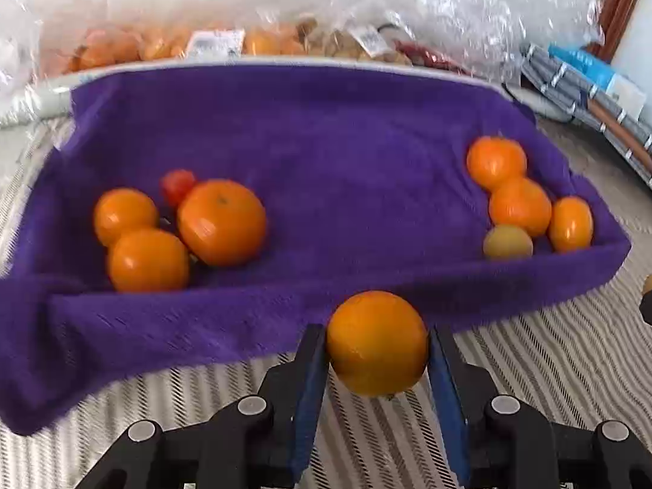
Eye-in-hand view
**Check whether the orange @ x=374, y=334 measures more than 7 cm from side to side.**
no

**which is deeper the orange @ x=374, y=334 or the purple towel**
the purple towel

